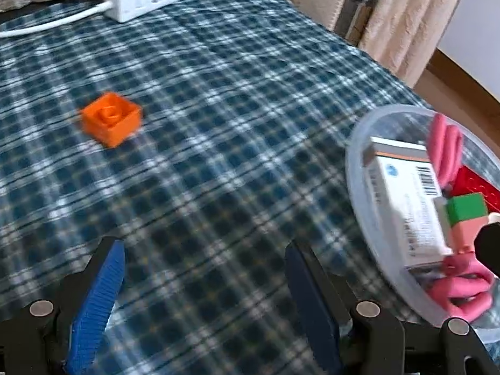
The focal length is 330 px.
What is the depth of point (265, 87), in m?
0.305
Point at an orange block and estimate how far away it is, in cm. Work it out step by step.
Pixel: (110, 118)
Opposite edges: (91, 135), (130, 101)
Apparent size = √((130 - 91)² + (135 - 101)²) = 52 px
Physical size ≈ 3.8 cm
Depth = focal length × physical size / apparent size = 330 × 3.8 / 52 = 24.1 cm
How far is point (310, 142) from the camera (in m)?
0.265
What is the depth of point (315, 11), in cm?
54.8
